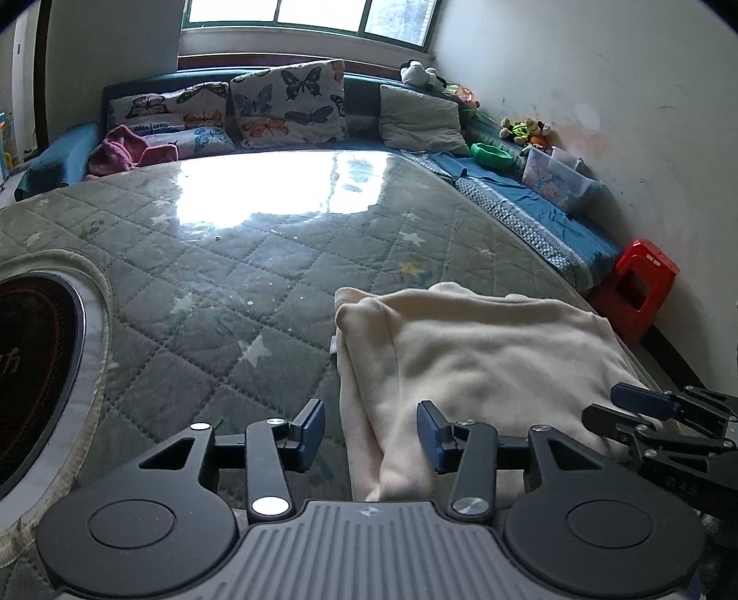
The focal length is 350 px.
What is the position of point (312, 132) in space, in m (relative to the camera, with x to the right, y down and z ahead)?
(-0.298, -0.995, 1.552)

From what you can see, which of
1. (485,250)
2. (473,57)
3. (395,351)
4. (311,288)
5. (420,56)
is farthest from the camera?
(420,56)

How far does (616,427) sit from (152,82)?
1960 millimetres

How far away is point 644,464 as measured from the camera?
0.404ft

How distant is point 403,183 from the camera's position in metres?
0.466

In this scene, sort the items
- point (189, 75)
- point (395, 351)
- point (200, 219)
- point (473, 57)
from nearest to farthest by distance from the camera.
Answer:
1. point (395, 351)
2. point (200, 219)
3. point (189, 75)
4. point (473, 57)

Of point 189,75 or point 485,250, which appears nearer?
point 485,250

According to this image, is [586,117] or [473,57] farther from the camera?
[473,57]

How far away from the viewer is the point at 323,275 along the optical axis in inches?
10.98

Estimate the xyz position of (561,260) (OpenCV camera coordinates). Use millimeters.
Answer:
(778, -266, 1228)

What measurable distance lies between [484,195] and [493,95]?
121.0 cm

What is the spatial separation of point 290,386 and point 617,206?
6.805ft

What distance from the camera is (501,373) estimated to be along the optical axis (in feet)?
0.682

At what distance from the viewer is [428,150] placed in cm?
179.7

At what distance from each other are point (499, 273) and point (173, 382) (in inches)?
12.40

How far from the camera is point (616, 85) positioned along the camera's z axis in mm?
1186

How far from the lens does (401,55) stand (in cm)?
217.5

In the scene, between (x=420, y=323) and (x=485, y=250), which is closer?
(x=420, y=323)

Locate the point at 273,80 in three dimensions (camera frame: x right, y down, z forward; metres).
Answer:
(-0.480, -1.214, 1.329)

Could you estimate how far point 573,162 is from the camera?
1.476m

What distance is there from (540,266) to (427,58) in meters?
2.963

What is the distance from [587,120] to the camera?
1.457 meters

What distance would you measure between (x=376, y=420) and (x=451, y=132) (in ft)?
7.189
